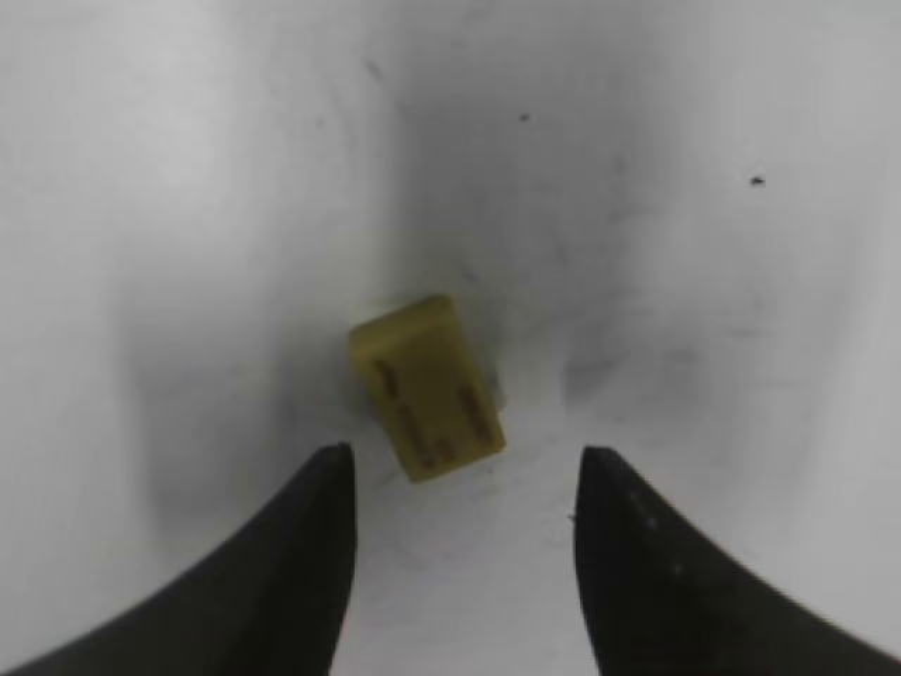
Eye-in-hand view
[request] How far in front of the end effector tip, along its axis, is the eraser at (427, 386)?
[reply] Estimated 24mm.
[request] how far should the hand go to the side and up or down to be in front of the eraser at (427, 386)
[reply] Correction is 8mm to the left and 12mm up.
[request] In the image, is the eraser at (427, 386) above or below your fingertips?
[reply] In the image, the eraser at (427, 386) is above the fingertips.
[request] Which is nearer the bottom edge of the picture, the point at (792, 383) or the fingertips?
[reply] The fingertips are closer to the bottom edge than the point at (792, 383).
